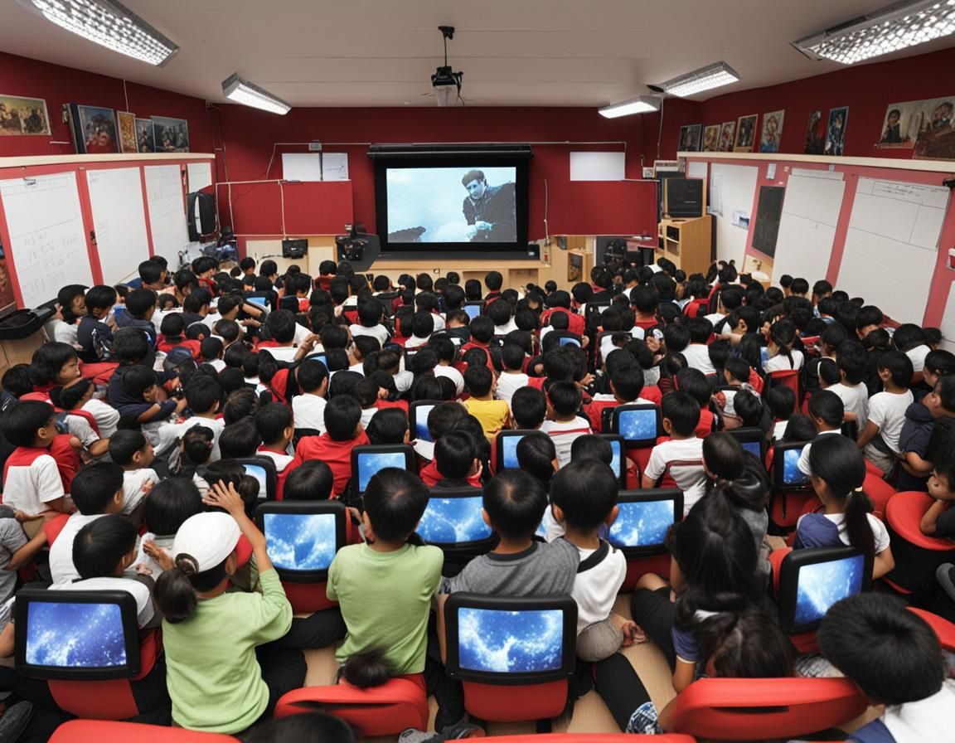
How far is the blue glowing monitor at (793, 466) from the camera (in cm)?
291.0
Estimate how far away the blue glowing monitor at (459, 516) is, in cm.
251.0
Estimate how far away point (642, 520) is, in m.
2.467
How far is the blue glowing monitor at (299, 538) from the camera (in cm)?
234.8
